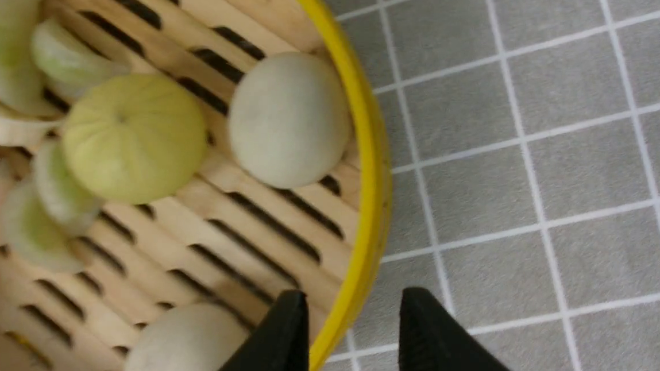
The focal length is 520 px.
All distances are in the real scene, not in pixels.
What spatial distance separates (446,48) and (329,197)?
3.54 inches

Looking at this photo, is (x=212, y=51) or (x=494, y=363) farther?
(x=212, y=51)

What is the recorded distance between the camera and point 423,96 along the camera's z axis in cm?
24.1

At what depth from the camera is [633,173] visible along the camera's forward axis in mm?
225

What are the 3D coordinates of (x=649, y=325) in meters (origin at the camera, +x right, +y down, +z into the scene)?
(0.136, 0.060, 0.221)

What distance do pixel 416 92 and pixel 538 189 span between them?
0.07m

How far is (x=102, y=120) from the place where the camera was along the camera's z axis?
0.652ft

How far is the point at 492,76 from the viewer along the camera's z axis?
0.24 m

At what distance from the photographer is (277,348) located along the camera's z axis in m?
0.09

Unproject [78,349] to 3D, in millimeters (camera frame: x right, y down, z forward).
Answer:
(-121, 79, 251)

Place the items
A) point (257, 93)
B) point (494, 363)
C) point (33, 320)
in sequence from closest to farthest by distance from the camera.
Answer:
point (494, 363) < point (257, 93) < point (33, 320)

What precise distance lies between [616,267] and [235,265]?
0.17 metres

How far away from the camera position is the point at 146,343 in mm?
213

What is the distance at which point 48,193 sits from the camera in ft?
0.74

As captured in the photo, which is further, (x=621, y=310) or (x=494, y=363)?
(x=621, y=310)

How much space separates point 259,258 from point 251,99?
0.07 m

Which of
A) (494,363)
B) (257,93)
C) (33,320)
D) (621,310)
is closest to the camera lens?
(494,363)

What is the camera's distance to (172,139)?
20.6 centimetres

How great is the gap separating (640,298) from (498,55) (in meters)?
0.12

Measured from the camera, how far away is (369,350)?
9.51 inches

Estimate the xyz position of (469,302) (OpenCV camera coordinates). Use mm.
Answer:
(63, 53, 234)

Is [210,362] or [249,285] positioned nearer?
[210,362]

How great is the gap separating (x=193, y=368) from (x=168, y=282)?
53mm
